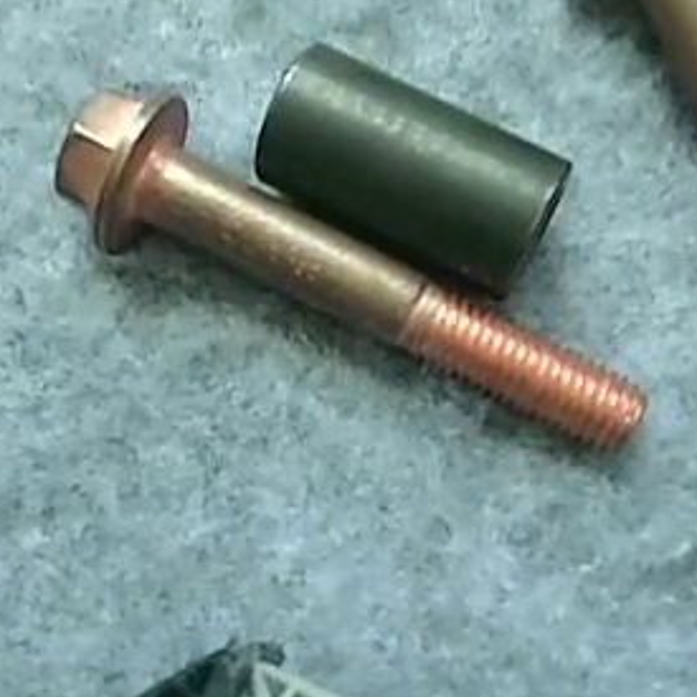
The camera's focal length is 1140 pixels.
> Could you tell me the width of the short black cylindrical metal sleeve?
18 mm
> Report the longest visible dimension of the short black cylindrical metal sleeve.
35 mm
